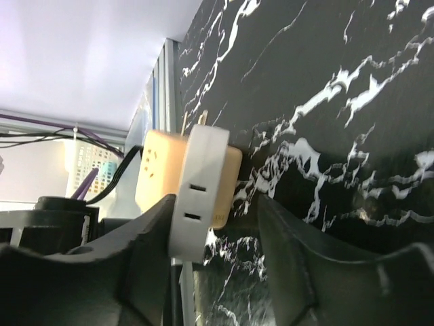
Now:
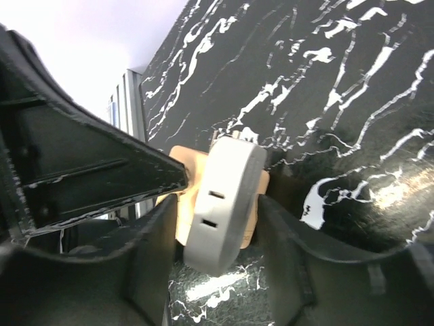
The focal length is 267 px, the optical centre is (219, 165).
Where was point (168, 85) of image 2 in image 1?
[204, 62]
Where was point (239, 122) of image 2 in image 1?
[290, 128]
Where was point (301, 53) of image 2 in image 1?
[417, 12]
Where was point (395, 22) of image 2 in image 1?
out of view
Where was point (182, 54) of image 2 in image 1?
[221, 19]
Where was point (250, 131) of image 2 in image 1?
[307, 146]
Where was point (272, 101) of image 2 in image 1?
[349, 102]
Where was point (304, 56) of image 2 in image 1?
[424, 19]
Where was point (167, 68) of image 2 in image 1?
[204, 39]
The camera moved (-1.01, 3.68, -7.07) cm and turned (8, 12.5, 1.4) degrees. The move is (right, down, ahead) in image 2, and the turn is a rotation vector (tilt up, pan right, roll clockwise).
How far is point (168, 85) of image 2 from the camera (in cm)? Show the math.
In image 1: (204, 62)
Lens distortion: small
With the camera's turn undone = (204, 62) rotated by (-8, -12.5, -1.4) degrees = (144, 101)
Shift in x = 144 − 168 = -24 px
Pixels from centre = 144 − 219 = -75 px
Depth = (focal length × move right − pixels from centre × move ahead) / shift = (267 × (-1.01) − (-75) × (-7.07)) / (-24) = (-269.67 − 530.25) / (-24) = -799.92 / (-24) = 33.3 cm
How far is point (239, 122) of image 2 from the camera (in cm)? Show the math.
In image 1: (290, 128)
Lens distortion: small
With the camera's turn undone = (290, 128) rotated by (-8, -12.5, -1.4) degrees = (229, 165)
Shift in y = 165 − 122 = 43 px
Pixels from centre = 165 − 165 = 0 px
Depth = (focal length × move down − pixels from centre × move ahead) / shift = (267 × 3.68 − 0 × (-7.07)) / 43 = (982.56 − 0) / 43 = 982.56 / 43 = 22.9 cm
